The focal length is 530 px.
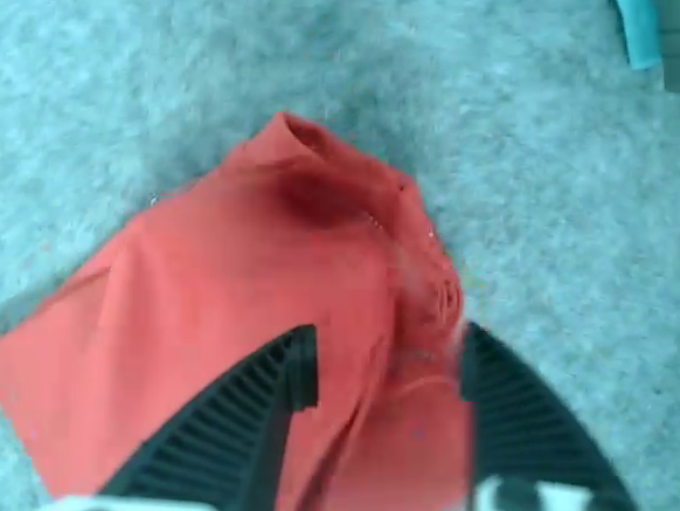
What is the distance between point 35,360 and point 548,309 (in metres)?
0.193

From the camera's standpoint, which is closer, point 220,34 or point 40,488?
point 220,34

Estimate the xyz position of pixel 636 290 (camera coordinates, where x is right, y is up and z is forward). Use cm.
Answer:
(11.2, -1.3, 19.9)

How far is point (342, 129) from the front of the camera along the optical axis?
197mm

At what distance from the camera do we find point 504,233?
0.199m

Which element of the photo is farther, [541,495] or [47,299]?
[47,299]

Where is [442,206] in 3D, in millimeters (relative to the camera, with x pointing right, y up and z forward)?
(39, 19, 199)

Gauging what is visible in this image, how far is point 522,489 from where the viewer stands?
0.076 metres

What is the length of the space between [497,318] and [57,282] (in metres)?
0.172

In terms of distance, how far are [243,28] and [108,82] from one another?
5.5 centimetres

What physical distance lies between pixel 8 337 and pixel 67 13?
0.125m

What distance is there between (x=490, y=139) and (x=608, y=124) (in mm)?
43

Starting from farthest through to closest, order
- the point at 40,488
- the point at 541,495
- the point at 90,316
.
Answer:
the point at 40,488 → the point at 90,316 → the point at 541,495

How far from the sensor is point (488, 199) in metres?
0.198

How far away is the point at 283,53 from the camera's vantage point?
0.640 feet

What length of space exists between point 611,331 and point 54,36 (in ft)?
0.782

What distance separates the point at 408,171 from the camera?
198mm

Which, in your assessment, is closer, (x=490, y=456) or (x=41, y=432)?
(x=490, y=456)

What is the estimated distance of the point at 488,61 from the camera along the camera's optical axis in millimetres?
192

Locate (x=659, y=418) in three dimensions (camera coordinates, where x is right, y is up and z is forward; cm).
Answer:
(12.5, -6.3, 20.5)

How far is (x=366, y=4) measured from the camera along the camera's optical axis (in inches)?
7.55

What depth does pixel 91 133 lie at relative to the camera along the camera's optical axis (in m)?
0.203

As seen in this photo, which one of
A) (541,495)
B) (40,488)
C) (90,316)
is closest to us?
(541,495)
